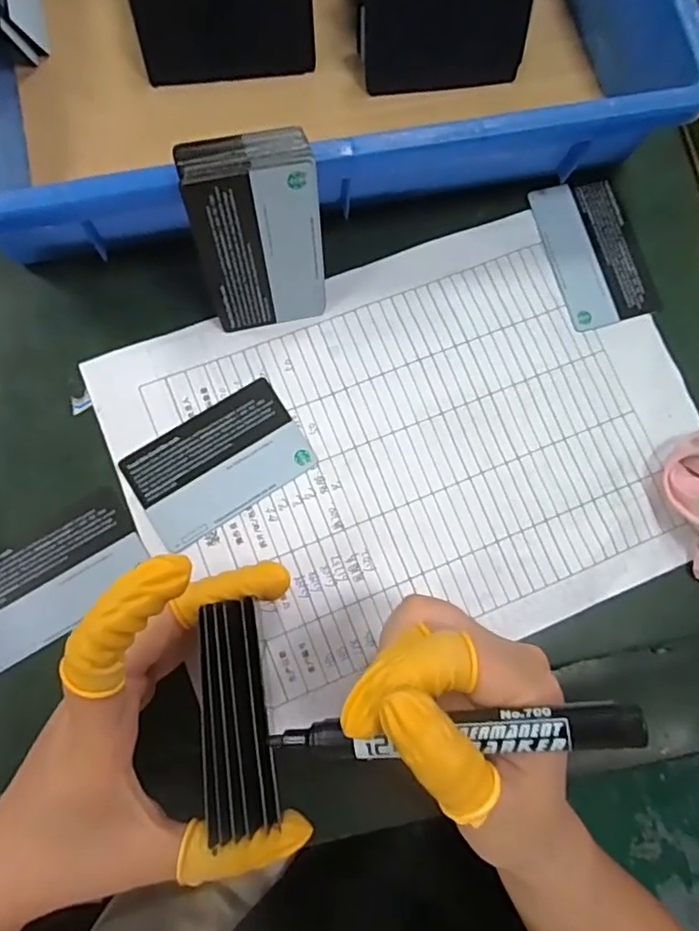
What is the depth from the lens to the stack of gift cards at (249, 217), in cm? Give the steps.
Opposite edges: (241, 134), (277, 323)
True size parallel to the image plane ≈ 8.8 cm
Size in pixels = √((277 − 241)² + (323 − 134)²) = 192 px
Focal length ≈ 570 px
Depth = focal length × true size ÷ size in pixels = 570 × 8.8 ÷ 192 = 26.1 cm
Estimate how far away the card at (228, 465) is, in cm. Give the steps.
Opposite edges: (143, 509), (290, 418)
True size parallel to the image plane ≈ 8.6 cm
Size in pixels = √((290 − 143)² + (509 − 418)²) = 173 px
Depth = focal length × true size ÷ size in pixels = 570 × 8.6 ÷ 173 = 28.3 cm
